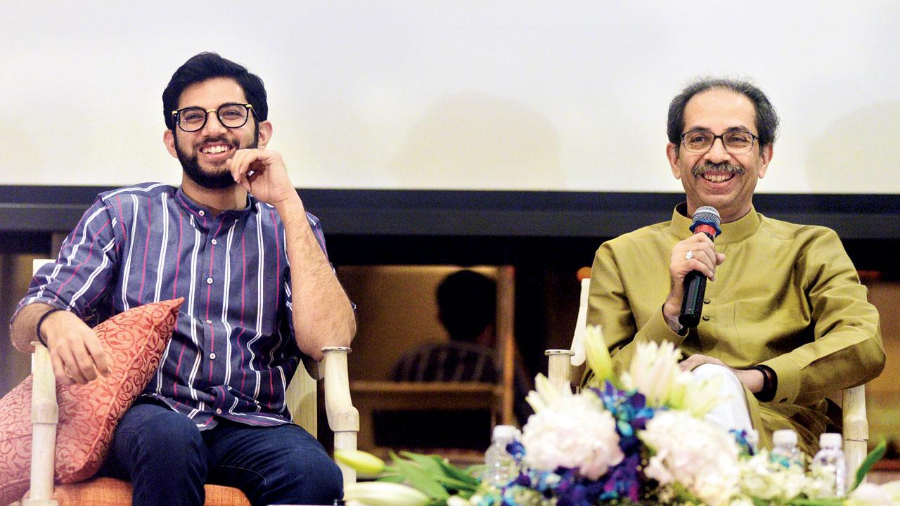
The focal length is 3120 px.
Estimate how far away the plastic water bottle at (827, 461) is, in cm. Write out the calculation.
Endpoints: (833, 433), (838, 496)
Actual span ≈ 9.5 cm
Span in pixels = √((838 − 833)² + (496 − 433)²) = 63 px
Depth = focal length × actual span ÷ span in pixels = 3120 × 9.5 ÷ 63 = 470.5 cm
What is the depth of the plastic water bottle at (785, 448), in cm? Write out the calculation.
Endpoints: (787, 429), (787, 465)
Actual span ≈ 5.3 cm
Span in pixels = 465 − 429 = 36 px
Depth = focal length × actual span ÷ span in pixels = 3120 × 5.3 ÷ 36 = 459.3 cm
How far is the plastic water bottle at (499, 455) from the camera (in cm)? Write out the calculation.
Endpoints: (504, 425), (498, 486)
Actual span ≈ 9.1 cm
Span in pixels = √((504 − 498)² + (486 − 425)²) = 61 px
Depth = focal length × actual span ÷ span in pixels = 3120 × 9.1 ÷ 61 = 465.4 cm
